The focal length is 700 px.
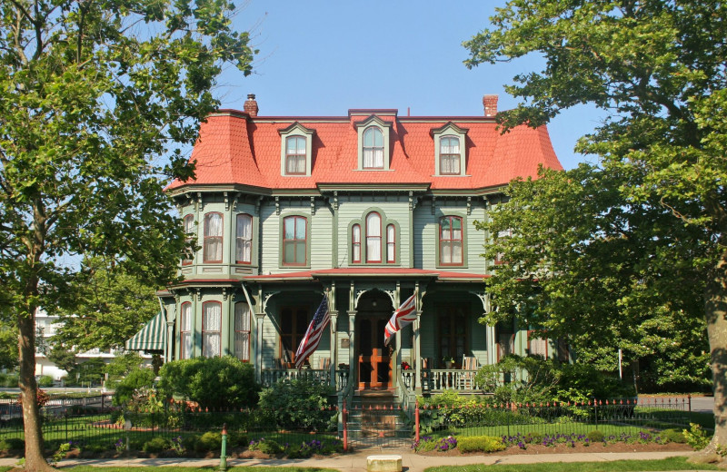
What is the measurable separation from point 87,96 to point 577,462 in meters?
13.5

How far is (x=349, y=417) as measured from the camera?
2297 cm

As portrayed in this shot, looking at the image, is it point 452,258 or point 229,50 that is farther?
point 452,258

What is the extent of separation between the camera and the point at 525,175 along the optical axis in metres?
28.0

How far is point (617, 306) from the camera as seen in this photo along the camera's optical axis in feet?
59.9

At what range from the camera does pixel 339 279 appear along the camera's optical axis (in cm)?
2555

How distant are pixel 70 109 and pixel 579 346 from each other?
1738 cm

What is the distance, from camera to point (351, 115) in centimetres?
2983

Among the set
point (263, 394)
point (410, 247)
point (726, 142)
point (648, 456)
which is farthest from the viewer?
point (410, 247)

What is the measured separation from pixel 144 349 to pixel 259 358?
221 inches

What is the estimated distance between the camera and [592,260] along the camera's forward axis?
18.1 meters

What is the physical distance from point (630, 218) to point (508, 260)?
426cm

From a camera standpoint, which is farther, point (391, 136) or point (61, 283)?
point (391, 136)

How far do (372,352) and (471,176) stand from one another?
8.36m

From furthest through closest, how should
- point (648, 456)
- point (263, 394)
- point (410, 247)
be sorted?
point (410, 247) → point (263, 394) → point (648, 456)

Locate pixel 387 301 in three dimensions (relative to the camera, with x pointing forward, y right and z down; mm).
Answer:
(27859, 954, 2611)

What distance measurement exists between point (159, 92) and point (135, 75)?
63cm

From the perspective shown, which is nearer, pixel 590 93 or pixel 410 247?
pixel 590 93

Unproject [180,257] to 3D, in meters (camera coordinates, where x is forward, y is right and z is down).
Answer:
(16.77, -4.37, 0.51)

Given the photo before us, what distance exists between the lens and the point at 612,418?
70.8ft

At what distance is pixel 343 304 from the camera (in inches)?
1103

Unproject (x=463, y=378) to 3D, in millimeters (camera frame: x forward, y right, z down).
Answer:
(25266, 3609, 5112)

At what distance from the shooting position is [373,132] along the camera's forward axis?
94.6 ft
